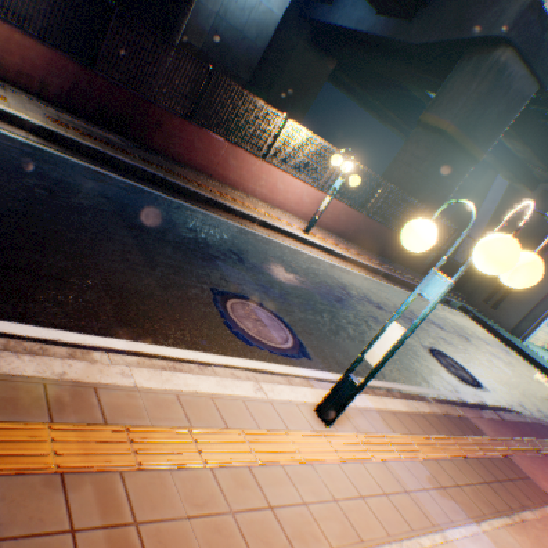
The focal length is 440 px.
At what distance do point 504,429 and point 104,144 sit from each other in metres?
8.82

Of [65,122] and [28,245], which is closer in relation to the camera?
[28,245]

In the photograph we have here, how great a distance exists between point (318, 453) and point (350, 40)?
2436cm

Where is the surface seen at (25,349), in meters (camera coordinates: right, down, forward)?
(-1.84, 0.56, 3.00)

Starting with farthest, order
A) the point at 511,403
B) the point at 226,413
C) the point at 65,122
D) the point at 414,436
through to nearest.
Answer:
the point at 511,403 > the point at 65,122 > the point at 414,436 > the point at 226,413

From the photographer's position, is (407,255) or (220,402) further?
(407,255)

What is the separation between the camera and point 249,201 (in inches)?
497

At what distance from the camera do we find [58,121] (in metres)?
8.47

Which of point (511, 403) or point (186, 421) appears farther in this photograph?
point (511, 403)

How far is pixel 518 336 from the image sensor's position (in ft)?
62.9

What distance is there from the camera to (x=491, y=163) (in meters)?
39.5

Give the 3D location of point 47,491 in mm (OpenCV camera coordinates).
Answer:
(-1132, 1093, 1972)

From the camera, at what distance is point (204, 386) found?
3.57 meters

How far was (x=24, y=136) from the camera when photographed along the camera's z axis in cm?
721

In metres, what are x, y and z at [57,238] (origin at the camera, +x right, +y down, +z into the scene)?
(-2.48, -0.39, 4.79)

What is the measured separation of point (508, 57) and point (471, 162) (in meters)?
3.79

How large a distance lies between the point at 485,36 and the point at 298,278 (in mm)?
13342

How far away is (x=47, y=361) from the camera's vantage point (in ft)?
9.01

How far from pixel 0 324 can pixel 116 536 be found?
6.36ft

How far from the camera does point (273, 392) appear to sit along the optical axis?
4.16m

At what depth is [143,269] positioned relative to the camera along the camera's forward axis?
5397 mm

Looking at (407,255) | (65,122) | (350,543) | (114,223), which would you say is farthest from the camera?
(407,255)

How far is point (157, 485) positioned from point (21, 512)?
2.59ft
